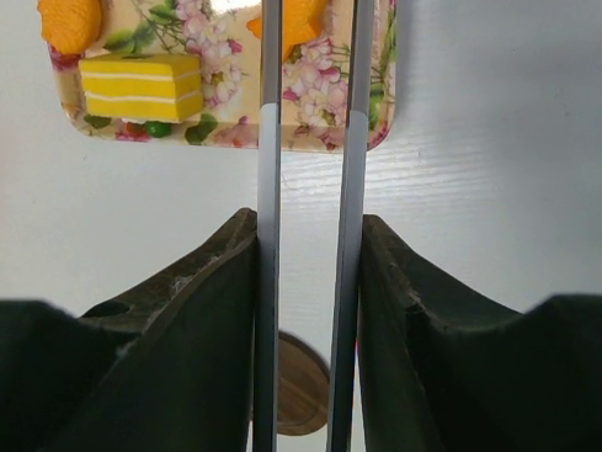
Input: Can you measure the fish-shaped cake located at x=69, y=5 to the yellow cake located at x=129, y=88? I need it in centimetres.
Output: 6 centimetres
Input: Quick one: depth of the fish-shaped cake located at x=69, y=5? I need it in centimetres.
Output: 27 centimetres
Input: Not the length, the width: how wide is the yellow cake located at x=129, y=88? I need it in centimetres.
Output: 4 centimetres
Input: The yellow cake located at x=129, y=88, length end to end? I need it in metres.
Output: 0.07 metres
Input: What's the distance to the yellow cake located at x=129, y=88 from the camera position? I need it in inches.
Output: 11 inches
